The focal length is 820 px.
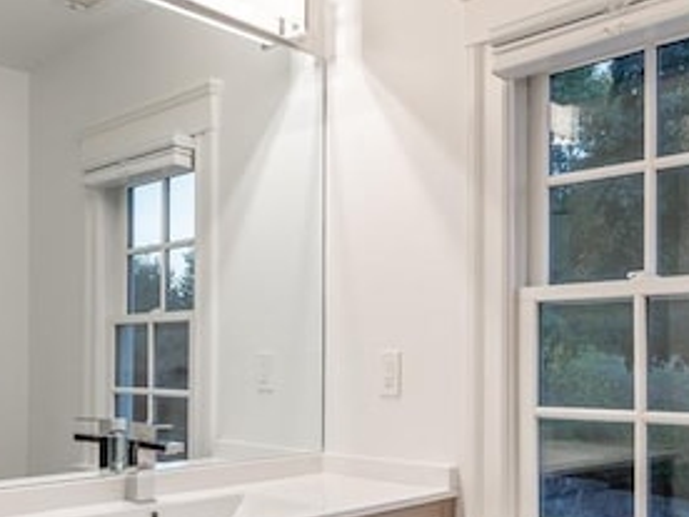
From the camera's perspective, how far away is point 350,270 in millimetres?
2415

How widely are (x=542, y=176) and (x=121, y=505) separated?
1.31 m

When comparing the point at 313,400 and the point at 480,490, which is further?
the point at 313,400

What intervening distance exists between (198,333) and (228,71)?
0.75 metres

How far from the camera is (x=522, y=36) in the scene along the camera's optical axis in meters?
1.98

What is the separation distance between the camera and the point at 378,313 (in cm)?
233

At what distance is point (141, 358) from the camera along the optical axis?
2119mm

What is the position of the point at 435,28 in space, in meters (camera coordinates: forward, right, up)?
(2.28, 0.25, 0.61)

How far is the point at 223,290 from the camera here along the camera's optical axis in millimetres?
2323

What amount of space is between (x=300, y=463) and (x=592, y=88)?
4.20 feet

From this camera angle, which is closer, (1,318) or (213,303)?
(1,318)

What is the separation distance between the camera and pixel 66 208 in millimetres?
2013

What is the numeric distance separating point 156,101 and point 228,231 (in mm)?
393

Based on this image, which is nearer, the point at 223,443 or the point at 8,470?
the point at 8,470

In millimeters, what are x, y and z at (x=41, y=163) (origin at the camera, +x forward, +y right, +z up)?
(1986, -712, 216)

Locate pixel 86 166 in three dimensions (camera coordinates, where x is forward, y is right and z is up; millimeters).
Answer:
(2063, -631, 218)

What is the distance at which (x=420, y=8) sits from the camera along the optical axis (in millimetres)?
2329

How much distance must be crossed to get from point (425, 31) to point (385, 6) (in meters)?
0.18

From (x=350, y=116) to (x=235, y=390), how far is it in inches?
34.3

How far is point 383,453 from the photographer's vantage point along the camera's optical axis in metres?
2.26

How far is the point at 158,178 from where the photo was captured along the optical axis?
221 cm
